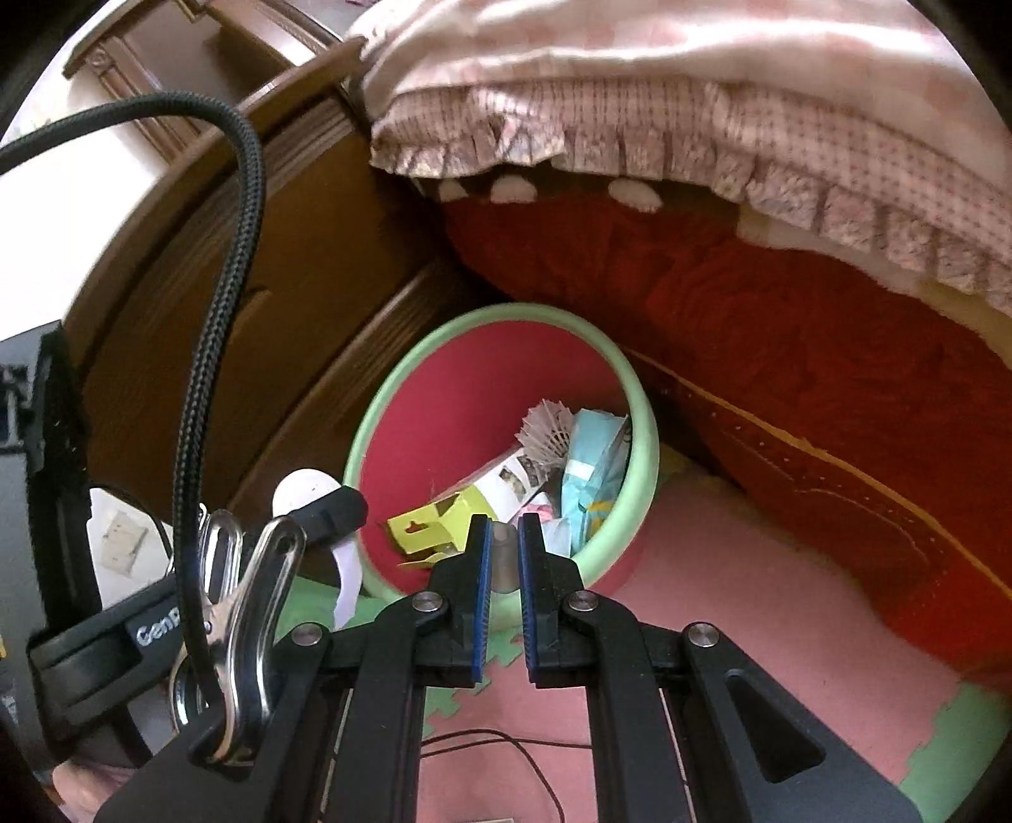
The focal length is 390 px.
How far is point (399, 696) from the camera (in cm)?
4.9
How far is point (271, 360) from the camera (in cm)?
23.8
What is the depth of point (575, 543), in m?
0.223
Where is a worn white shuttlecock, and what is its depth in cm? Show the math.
Pixel: (546, 430)
Edge pixels: (538, 465), (550, 401)
Apparent size = sqrt((550 - 538)^2 + (465 - 401)^2) = 65 px
Actual size: about 5.7 cm
Distance = focal length * actual size / apparent size = 390 * 5.7 / 65 = 34.2 cm
